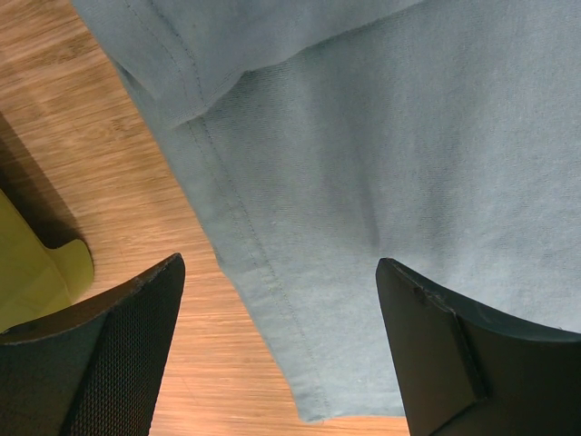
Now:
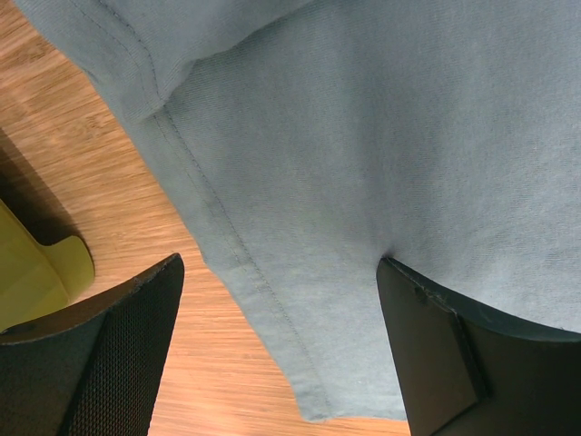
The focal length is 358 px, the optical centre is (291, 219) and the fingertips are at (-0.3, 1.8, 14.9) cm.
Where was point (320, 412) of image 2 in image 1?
[318, 413]
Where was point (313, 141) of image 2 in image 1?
[344, 150]
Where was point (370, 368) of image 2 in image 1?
[372, 366]
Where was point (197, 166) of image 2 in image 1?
[225, 171]
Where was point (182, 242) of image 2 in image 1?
[196, 246]
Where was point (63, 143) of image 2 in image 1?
[80, 145]
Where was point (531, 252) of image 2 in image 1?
[529, 253]
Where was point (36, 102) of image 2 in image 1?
[57, 102]
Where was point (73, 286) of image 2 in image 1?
[75, 288]
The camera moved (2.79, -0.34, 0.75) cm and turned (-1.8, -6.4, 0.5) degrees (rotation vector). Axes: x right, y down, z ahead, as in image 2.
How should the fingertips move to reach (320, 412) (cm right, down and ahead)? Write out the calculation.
Same point in image 1: (318, 413)
Lens distortion: small
Without the rotation = (318, 413) rotated by (1.8, 6.4, -0.5) degrees = (360, 401)
Parallax in x = 360 - 320 = 40 px
Pixels from centre = 360 - 291 = 69 px
Depth = (focal length · move right - pixels from centre · move ahead) / parallax = (358 · 2.79 - 69 · 0.75) / 40 = (998.82 - 51.75) / 40 = 947.07 / 40 = 23.7 cm
Right of the camera = (x - centre x) · depth / focal length = (320 - 291) · 23.7 / 358 = 1.9 cm
Down from the camera = (y - centre y) · depth / focal length = (412 - 219) · 23.7 / 358 = 12.8 cm
Offset = (right, down, depth) - fingertips = (1.9, 12.8, 23.7) - (-0.3, 1.8, 14.9) = (2.2, 11.0, 8.8) cm
Between the fingers? no
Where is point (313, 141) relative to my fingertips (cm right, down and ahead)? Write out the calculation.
Same point in image 1: (344, 150)
Lens distortion: small
Without the rotation = (344, 150) rotated by (1.8, 6.4, -0.5) degrees = (386, 136)
Parallax in x = 386 - 313 = 73 px
Pixels from centre = 386 - 291 = 95 px
Depth = (focal length · move right - pixels from centre · move ahead) / parallax = (358 · 2.79 - 95 · 0.75) / 73 = (998.82 - 71.25) / 73 = 927.57 / 73 = 12.7 cm
Right of the camera = (x - centre x) · depth / focal length = (313 - 291) · 12.7 / 358 = 0.8 cm
Down from the camera = (y - centre y) · depth / focal length = (141 - 219) · 12.7 / 358 = -2.8 cm
Offset = (right, down, depth) - fingertips = (0.8, -2.8, 12.7) - (-0.3, 1.8, 14.9) = (1.1, -4.6, -2.2) cm
Between the fingers? no
